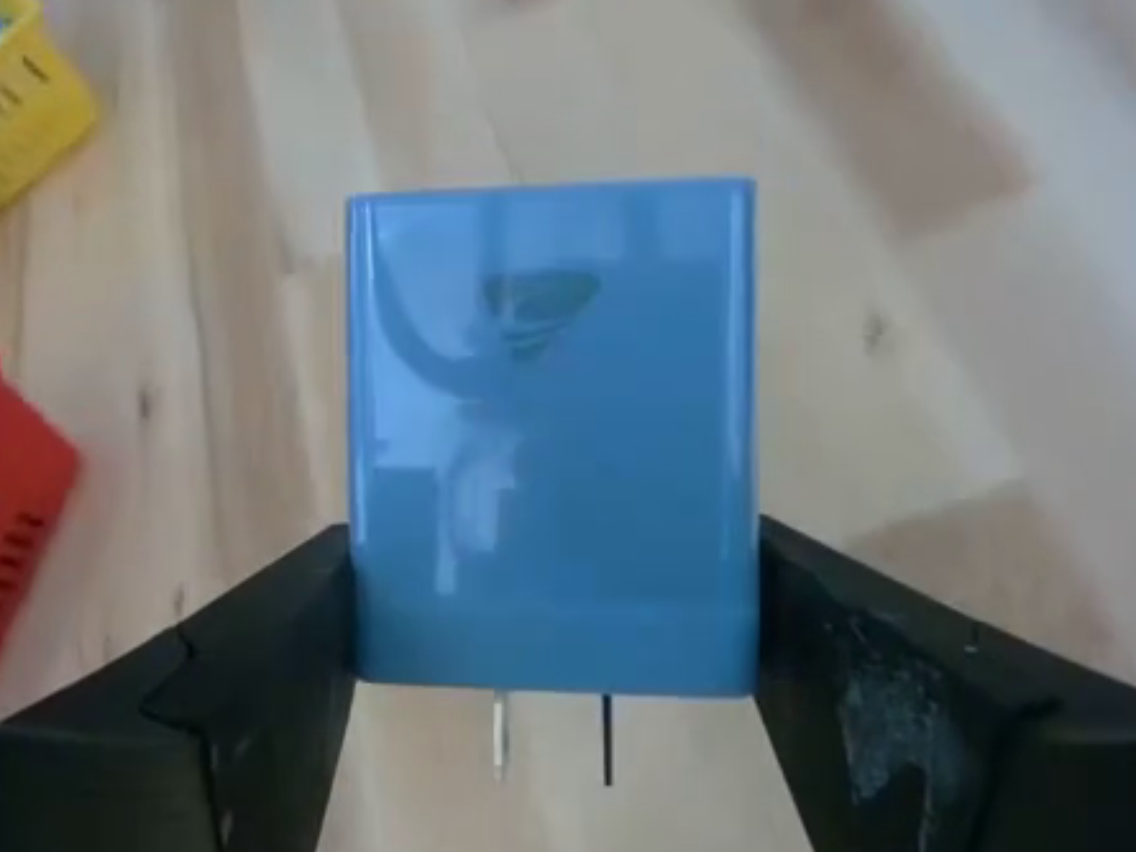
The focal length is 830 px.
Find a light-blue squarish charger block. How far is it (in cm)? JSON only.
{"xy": [548, 408], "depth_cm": 8.6}
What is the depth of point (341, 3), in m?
0.340
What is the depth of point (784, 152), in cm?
24.6
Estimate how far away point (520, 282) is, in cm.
8.6
